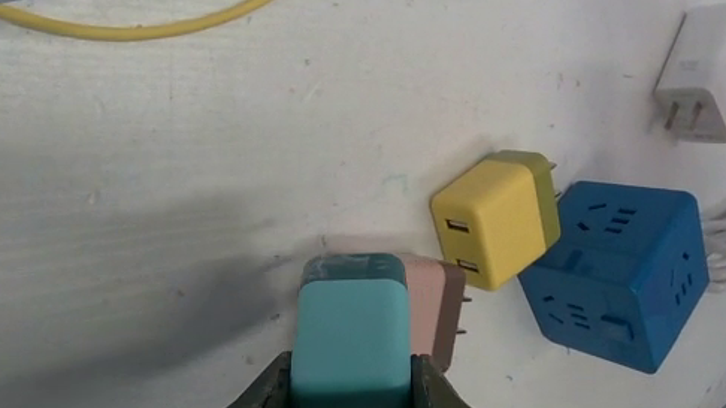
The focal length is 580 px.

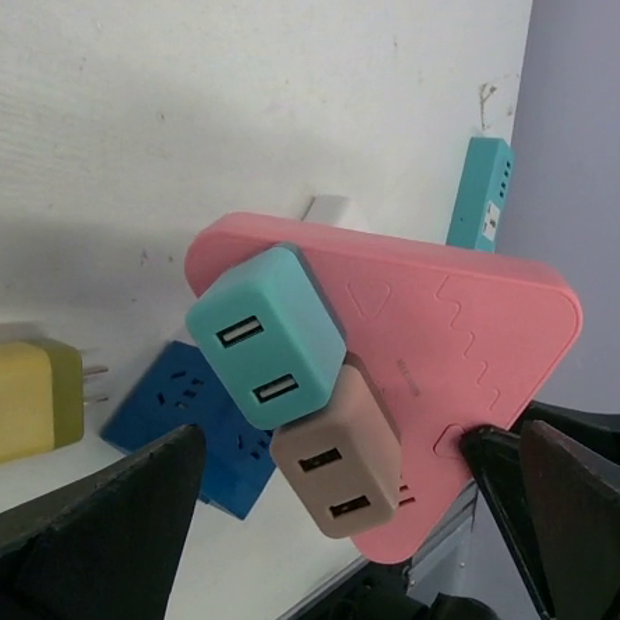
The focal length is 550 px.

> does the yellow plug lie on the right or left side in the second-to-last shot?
right
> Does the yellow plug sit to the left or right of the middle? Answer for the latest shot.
left
